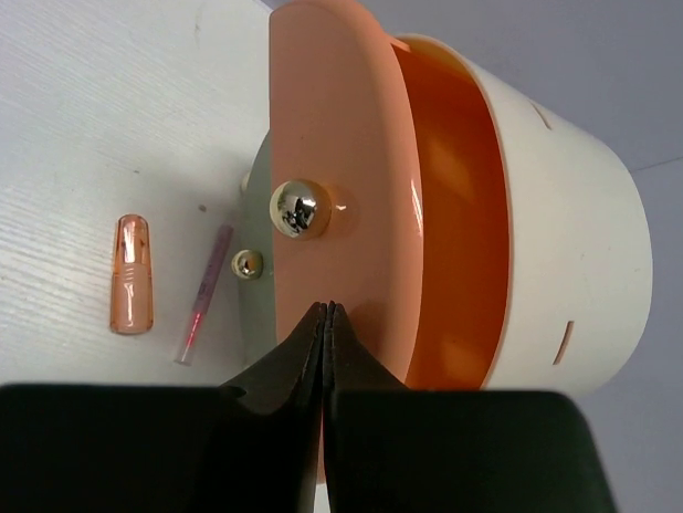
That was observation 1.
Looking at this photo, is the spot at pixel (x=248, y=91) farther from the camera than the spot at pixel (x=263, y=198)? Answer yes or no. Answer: Yes
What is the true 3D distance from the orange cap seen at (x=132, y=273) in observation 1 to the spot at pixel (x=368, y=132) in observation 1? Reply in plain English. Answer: Straight-line distance, the orange cap seen at (x=132, y=273) in observation 1 to the spot at pixel (x=368, y=132) in observation 1: 23.5 cm.
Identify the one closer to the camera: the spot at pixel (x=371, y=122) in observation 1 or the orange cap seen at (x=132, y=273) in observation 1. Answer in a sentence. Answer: Depth-wise, of the spot at pixel (x=371, y=122) in observation 1 and the orange cap seen at (x=132, y=273) in observation 1, the nearer is the spot at pixel (x=371, y=122) in observation 1.
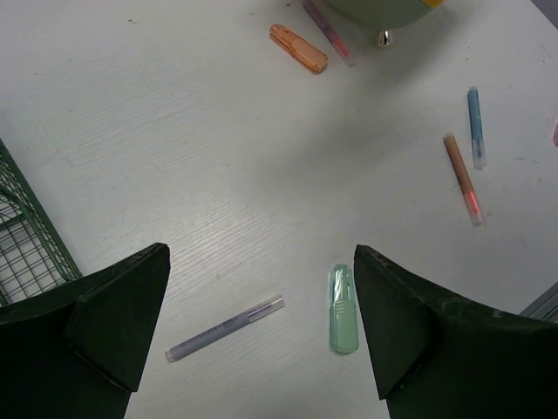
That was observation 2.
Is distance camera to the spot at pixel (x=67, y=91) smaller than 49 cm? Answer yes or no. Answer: Yes
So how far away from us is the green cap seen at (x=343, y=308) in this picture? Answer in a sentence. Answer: From the lens, the green cap seen at (x=343, y=308) is about 33.9 cm away.
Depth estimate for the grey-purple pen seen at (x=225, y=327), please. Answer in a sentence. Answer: From the viewpoint of this photo, the grey-purple pen seen at (x=225, y=327) is 32.2 cm away.
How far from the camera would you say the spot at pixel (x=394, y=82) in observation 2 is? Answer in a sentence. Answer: The distance between the camera and the spot at pixel (x=394, y=82) in observation 2 comes out to 45.1 cm.
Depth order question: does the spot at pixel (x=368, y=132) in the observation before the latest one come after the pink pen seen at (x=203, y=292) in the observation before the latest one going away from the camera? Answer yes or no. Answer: No
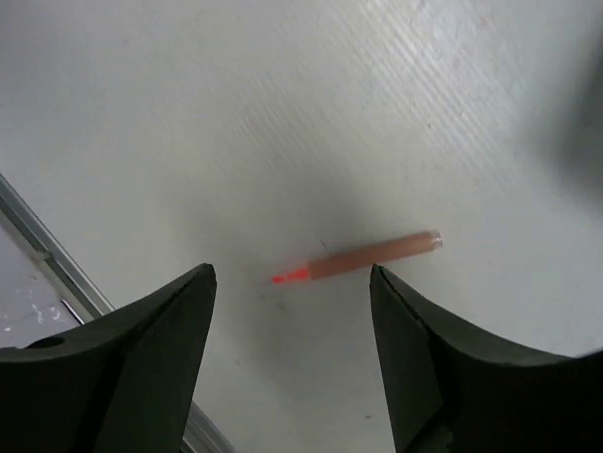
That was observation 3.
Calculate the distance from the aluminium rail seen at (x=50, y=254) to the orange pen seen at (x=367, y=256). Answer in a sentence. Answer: The real-world distance between the aluminium rail seen at (x=50, y=254) and the orange pen seen at (x=367, y=256) is approximately 22.9 cm.
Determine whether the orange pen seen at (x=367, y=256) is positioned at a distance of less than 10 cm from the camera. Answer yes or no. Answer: No
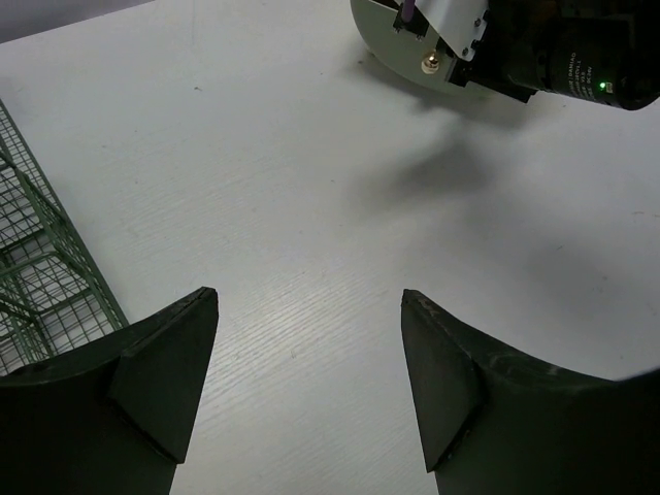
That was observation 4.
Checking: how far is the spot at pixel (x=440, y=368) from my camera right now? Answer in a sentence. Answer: The z-distance from the camera to the spot at pixel (x=440, y=368) is 9.8 cm.
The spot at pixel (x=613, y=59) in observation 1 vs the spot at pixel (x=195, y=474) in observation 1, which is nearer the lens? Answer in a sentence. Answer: Between the spot at pixel (x=195, y=474) in observation 1 and the spot at pixel (x=613, y=59) in observation 1, the nearer to the camera turns out to be the spot at pixel (x=195, y=474) in observation 1.
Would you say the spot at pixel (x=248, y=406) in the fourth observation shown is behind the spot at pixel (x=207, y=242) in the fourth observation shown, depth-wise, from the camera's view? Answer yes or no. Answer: No
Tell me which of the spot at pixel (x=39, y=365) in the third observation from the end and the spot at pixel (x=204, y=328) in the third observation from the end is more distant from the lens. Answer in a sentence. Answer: Between the spot at pixel (x=39, y=365) in the third observation from the end and the spot at pixel (x=204, y=328) in the third observation from the end, the greater distance from the camera belongs to the spot at pixel (x=204, y=328) in the third observation from the end.
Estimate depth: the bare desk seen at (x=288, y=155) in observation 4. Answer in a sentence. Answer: Seen from the camera, the bare desk seen at (x=288, y=155) in observation 4 lies at a depth of 44.7 cm.
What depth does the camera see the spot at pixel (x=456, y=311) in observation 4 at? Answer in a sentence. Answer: The distance between the camera and the spot at pixel (x=456, y=311) in observation 4 comes out to 38.8 cm.
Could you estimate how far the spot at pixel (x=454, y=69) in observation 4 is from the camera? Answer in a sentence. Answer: Relative to the camera, the spot at pixel (x=454, y=69) in observation 4 sits at a depth of 30.8 cm.
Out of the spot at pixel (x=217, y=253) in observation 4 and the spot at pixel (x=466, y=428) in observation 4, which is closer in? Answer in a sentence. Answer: The nearer to the camera, of the spot at pixel (x=217, y=253) in observation 4 and the spot at pixel (x=466, y=428) in observation 4, is the spot at pixel (x=466, y=428) in observation 4.
